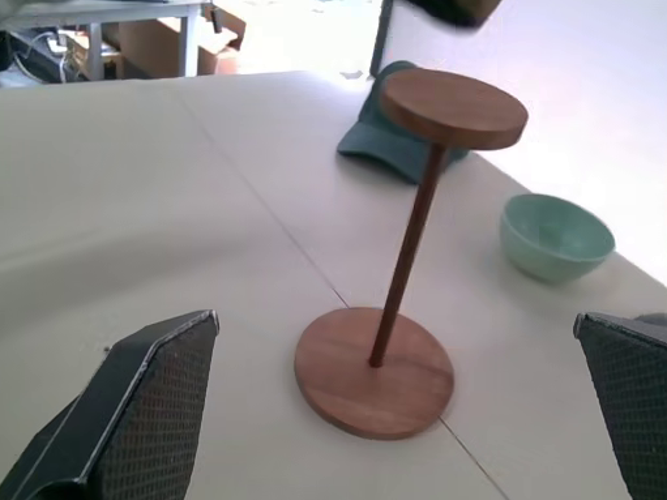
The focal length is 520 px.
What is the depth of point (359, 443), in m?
0.407
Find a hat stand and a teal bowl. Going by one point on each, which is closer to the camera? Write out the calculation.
Hat stand: at (375, 374), depth: about 45.2 cm
Teal bowl: at (555, 239), depth: about 63.0 cm
Comparison: 45.2 < 63.0
Closer to the camera: hat stand
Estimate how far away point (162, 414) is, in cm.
7.4
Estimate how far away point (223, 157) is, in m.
0.705
